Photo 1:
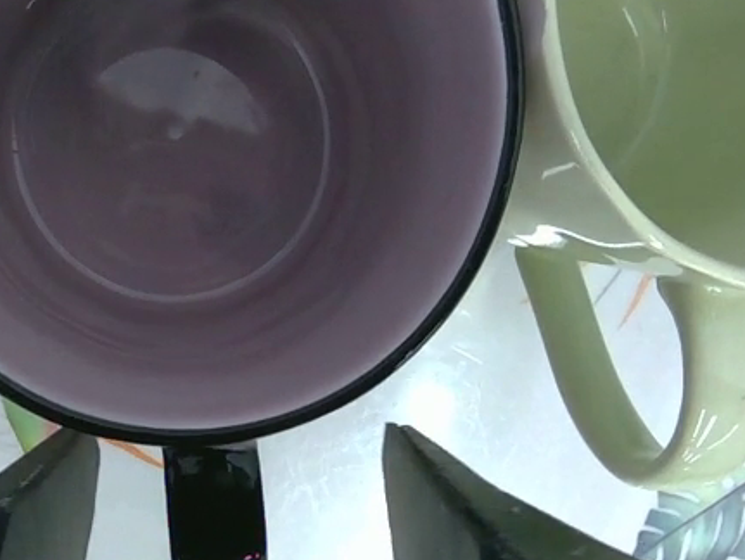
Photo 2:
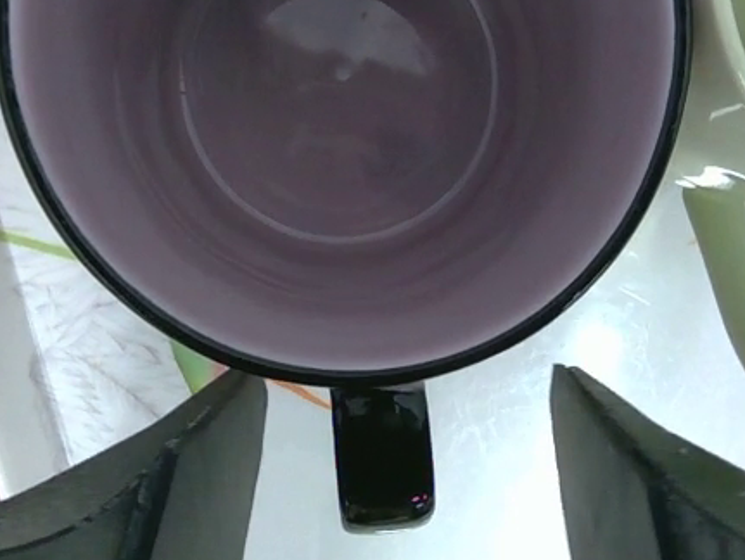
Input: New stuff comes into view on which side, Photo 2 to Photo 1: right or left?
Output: right
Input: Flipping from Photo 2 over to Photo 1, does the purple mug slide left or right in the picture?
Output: left
